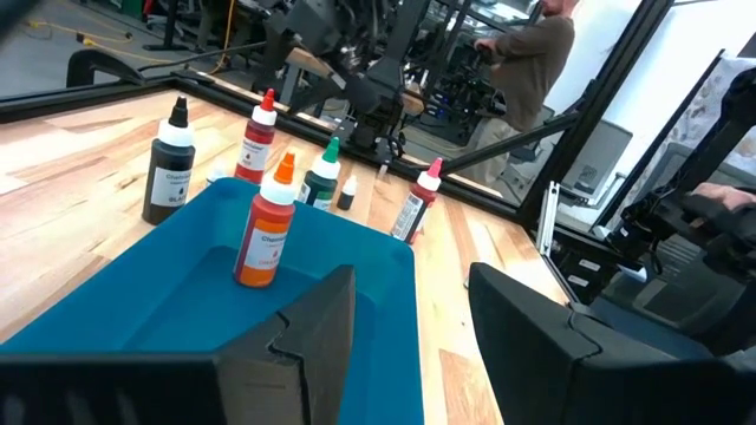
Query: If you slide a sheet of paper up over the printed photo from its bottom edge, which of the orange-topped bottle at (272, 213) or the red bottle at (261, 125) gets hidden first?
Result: the orange-topped bottle
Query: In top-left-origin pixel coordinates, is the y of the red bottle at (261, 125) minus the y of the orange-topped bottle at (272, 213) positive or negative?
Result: negative
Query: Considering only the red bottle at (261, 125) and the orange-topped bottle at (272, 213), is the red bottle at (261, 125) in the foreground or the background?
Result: the background
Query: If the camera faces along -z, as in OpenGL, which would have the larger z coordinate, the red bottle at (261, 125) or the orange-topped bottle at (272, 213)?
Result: the orange-topped bottle
